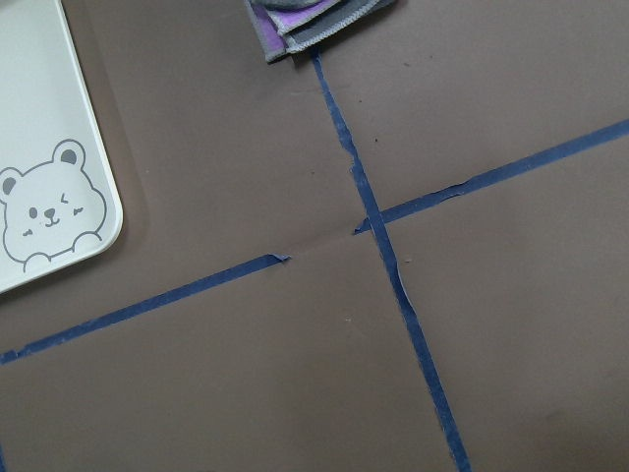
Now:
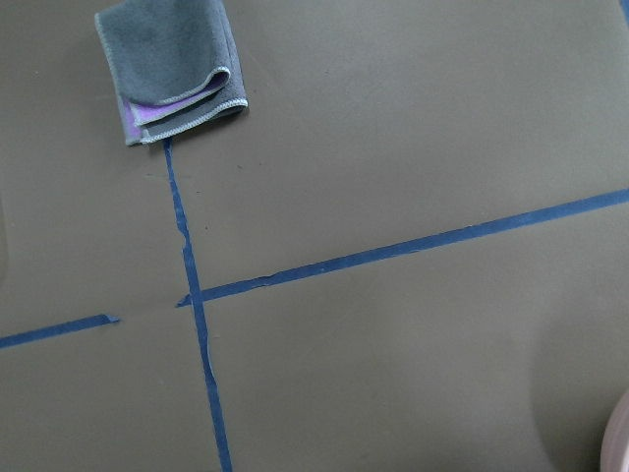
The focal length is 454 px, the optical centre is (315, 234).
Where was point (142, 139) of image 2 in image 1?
[288, 49]
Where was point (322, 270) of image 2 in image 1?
[528, 167]
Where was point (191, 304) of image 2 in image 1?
[370, 228]
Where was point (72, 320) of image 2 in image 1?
[233, 265]
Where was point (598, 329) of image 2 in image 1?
out of view
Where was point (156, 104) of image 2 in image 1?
[299, 7]
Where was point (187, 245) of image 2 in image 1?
[356, 163]
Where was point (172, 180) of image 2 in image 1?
[326, 93]
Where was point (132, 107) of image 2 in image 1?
[271, 15]
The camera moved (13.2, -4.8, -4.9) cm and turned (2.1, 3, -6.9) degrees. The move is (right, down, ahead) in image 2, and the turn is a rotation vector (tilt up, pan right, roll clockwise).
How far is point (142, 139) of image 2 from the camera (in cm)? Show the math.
Match in image 1: (288, 49)
Lens distortion: small
With the camera's turn undone = (288, 49) rotated by (-2.1, -3, 6.9) degrees = (286, 64)
Disparity in x = 286 - 142 = 144 px
Pixels from centre = 286 - 315 = -29 px
Depth = (focal length * move right - pixels from centre * move ahead) / disparity = (454 * 13.2 - (-29) * (-4.9)) / 144 = (5992.8 - 142.1) / 144 = 5850.7 / 144 = 40.6 cm
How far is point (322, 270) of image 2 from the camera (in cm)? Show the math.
Match in image 1: (528, 167)
Lens distortion: small
With the camera's turn undone = (528, 167) rotated by (-2.1, -3, 6.9) degrees = (504, 209)
Disparity in x = 504 - 322 = 182 px
Pixels from centre = 504 - 315 = 189 px
Depth = (focal length * move right - pixels from centre * move ahead) / disparity = (454 * 13.2 - 189 * (-4.9)) / 182 = (5992.8 - (-926.1)) / 182 = 6918.9 / 182 = 38.0 cm
